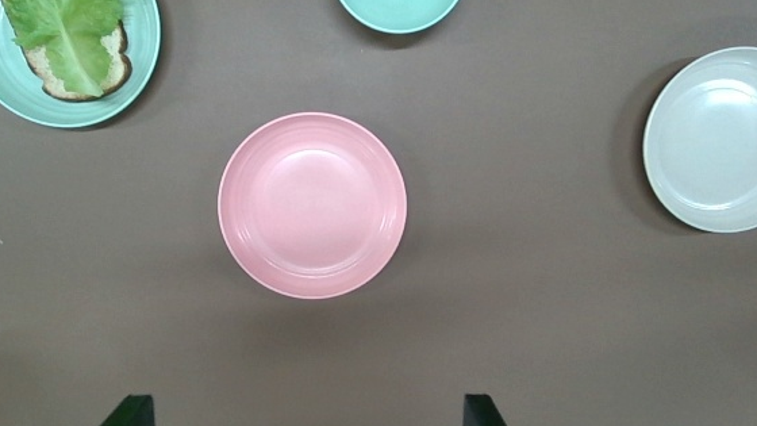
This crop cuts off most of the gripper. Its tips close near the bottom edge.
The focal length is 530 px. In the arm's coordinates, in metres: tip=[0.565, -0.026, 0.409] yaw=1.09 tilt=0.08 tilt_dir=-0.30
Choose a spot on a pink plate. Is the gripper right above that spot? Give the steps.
Pink plate: at (312, 206)
Spot straight below the gripper: (328, 203)
Gap right in the picture ~ -0.018 m
Gap up in the picture ~ -0.003 m
Picture right, in the arm's axes = (cos(yaw), sin(yaw)) = (cos(1.09), sin(1.09)) = (0.462, 0.887)
Picture up, in the arm's axes = (-sin(yaw), cos(yaw)) = (-0.887, 0.462)
Move = gap right * picture right + gap up * picture up = -0.018 * (0.462, 0.887) + (-0.003) * (-0.887, 0.462) = (-0.006, -0.017) m
Goal = tip + move = (0.565, -0.026) + (-0.006, -0.017) = (0.559, -0.043) m
Length of the move = sqrt((-0.006)**2 + (-0.017)**2) = 0.018 m
Lined up (within 0.02 m)? 0.018 < 0.02, so yes
